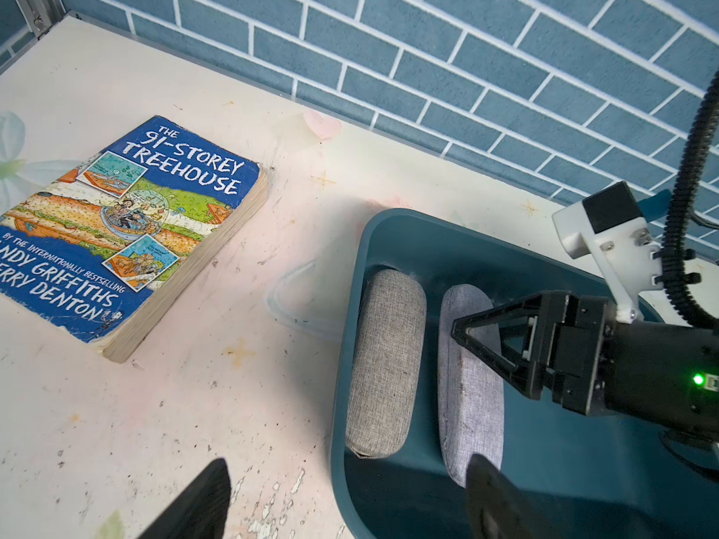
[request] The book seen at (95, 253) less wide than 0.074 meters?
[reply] No.
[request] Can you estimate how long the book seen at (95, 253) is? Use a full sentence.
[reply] Based on the photo, the length of the book seen at (95, 253) is estimated at 0.196 meters.
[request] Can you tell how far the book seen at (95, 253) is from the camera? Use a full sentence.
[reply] In this image, the depth of the book seen at (95, 253) is roughly 0.229 meters.
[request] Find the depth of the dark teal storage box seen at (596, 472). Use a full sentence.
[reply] Relative to the camera, the dark teal storage box seen at (596, 472) sits at a depth of 0.302 meters.
